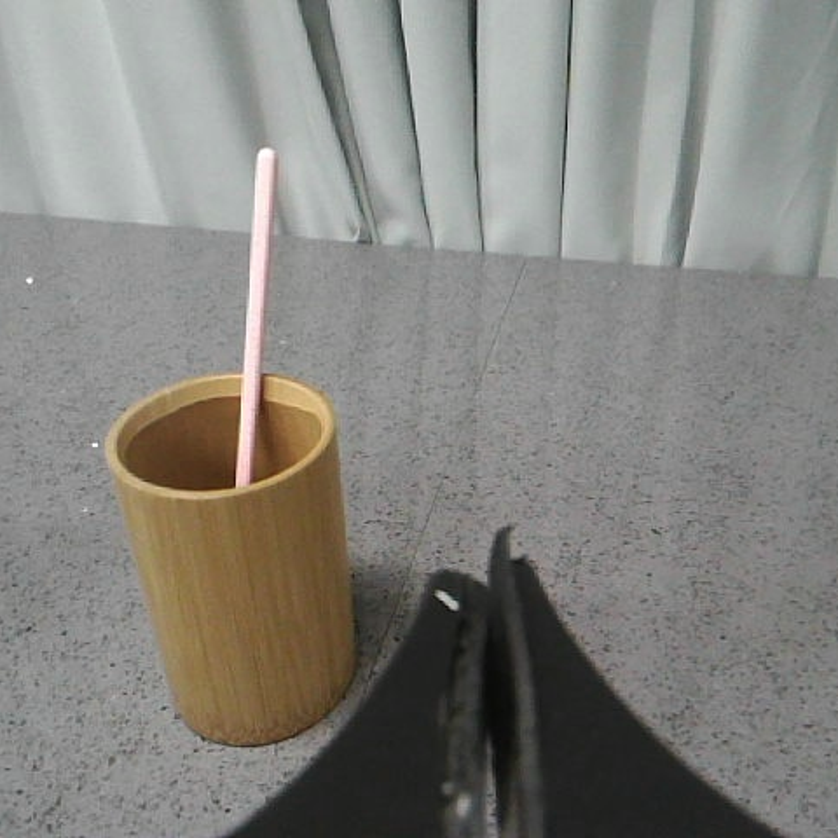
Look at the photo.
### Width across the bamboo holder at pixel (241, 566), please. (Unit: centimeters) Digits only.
7.7

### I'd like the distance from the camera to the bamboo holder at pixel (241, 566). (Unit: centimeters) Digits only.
30.4

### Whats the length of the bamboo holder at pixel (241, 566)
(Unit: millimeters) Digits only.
148

